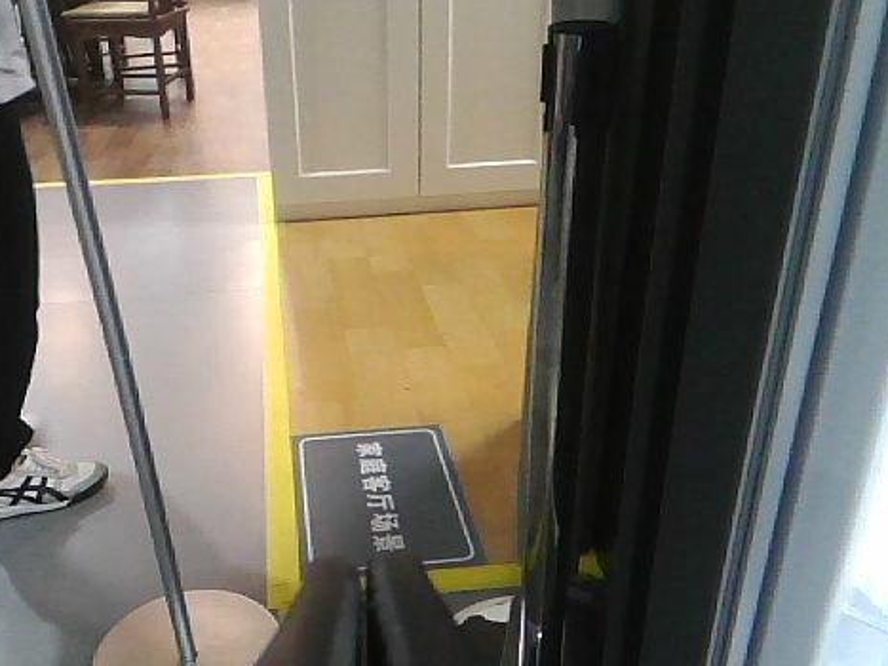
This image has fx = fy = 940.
[INFO] tool tip to the fridge @ <752, 617> (millimeters): 404
